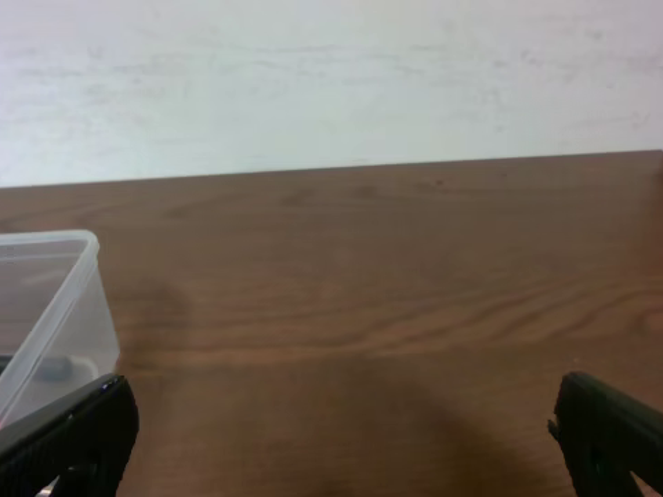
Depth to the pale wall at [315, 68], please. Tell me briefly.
In this image, the depth of the pale wall at [315, 68] is roughly 54 cm.
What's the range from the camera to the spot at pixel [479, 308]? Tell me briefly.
The spot at pixel [479, 308] appears at a camera distance of 37 cm.
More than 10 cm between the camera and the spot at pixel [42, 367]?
Yep.
